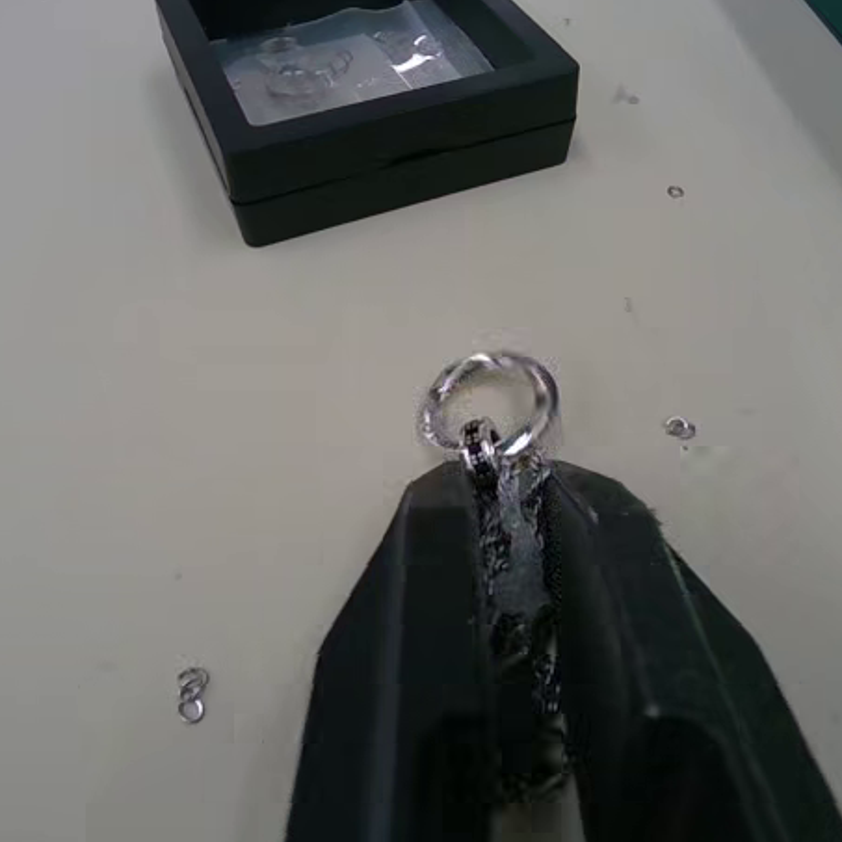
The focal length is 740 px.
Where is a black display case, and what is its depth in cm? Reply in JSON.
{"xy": [300, 175], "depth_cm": 13.3}
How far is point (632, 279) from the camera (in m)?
0.137
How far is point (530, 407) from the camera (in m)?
0.117
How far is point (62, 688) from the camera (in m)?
0.096
